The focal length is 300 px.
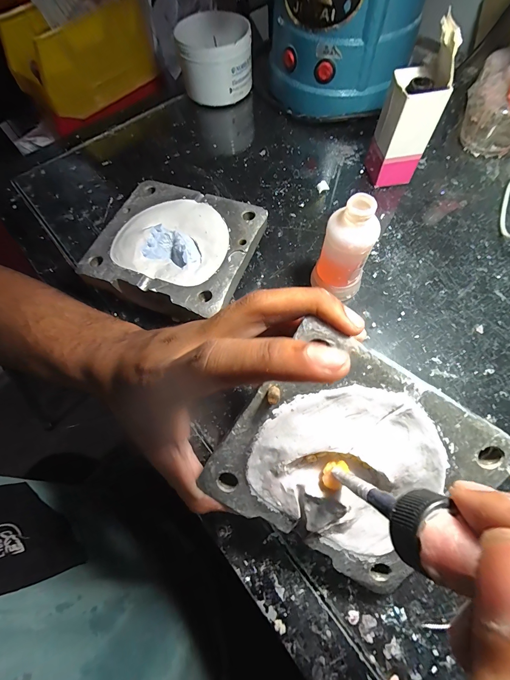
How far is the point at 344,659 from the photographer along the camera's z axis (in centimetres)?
17.3

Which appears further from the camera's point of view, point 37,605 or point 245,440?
point 37,605

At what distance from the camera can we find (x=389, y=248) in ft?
0.94

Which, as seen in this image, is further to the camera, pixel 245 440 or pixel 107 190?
pixel 107 190

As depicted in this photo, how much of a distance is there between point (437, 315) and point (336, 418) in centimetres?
17.3

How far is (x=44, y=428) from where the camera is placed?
1017 millimetres

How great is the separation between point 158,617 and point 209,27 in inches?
25.16

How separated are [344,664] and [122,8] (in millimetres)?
712

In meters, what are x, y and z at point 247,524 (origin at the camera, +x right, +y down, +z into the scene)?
(-0.005, 0.126, 0.203)

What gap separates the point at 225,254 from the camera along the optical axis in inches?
9.53

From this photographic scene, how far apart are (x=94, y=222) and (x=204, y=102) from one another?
0.22 m

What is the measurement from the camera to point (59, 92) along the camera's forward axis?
1.444ft

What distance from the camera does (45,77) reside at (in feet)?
1.39

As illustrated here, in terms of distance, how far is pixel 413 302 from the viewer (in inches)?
10.38

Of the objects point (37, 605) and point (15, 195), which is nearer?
point (37, 605)

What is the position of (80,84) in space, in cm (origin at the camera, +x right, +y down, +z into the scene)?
(-23.9, -35.0, 40.5)

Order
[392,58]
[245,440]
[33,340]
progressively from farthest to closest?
[392,58] > [33,340] > [245,440]

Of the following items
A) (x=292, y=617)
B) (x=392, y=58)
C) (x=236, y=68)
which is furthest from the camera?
(x=236, y=68)

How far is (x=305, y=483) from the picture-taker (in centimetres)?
15.8

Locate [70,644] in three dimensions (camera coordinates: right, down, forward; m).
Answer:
(-0.125, 0.206, 0.200)

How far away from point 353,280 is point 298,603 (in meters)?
0.23

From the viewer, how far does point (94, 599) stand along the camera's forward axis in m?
0.23

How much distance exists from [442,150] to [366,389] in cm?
35.1
